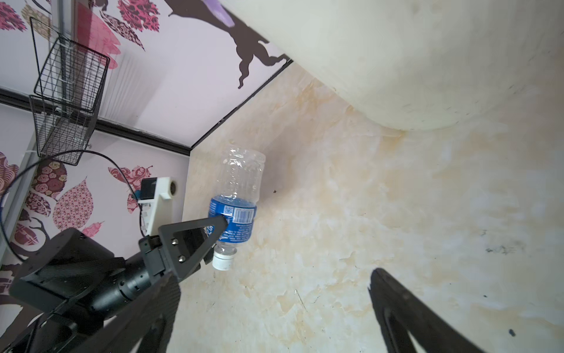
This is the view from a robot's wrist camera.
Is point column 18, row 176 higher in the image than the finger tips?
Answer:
yes
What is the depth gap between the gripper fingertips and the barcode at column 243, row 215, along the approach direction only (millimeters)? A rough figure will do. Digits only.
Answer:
148
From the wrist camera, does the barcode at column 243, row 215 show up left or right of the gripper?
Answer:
left
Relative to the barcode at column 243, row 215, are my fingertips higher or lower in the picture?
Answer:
lower
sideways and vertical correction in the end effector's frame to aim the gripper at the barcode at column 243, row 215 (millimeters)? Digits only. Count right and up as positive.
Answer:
(-37, -84)
